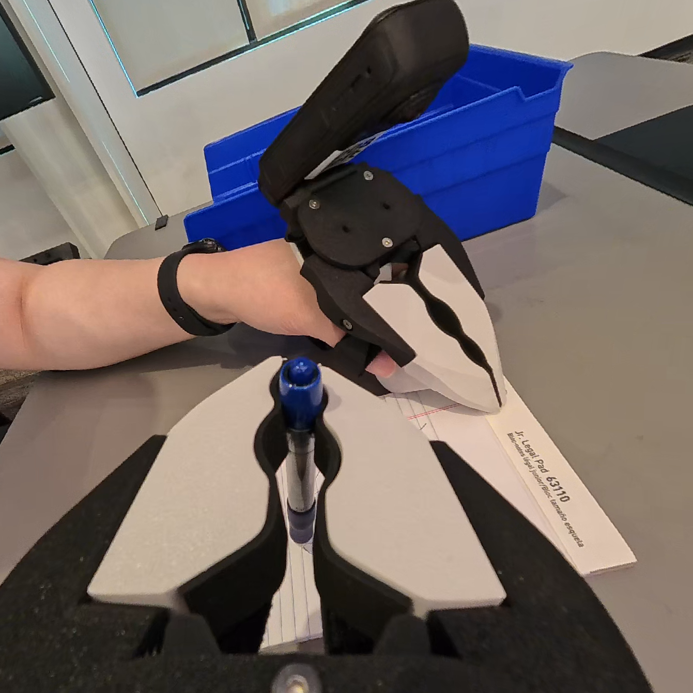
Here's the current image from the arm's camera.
Ranking the blue pen at [299, 464] and the blue bin at [491, 164] by distance from the camera, which comes out farther?
The blue bin
Ranking point [679, 376] and point [657, 507] by distance from the camera, which comes out farther?
Point [679, 376]
Ranking point [235, 58] and point [605, 435] by distance from the camera, which comes out farther?
Point [235, 58]
Ranking point [683, 630] and point [479, 342] by distance from the camera, which comes out farther?
Point [479, 342]
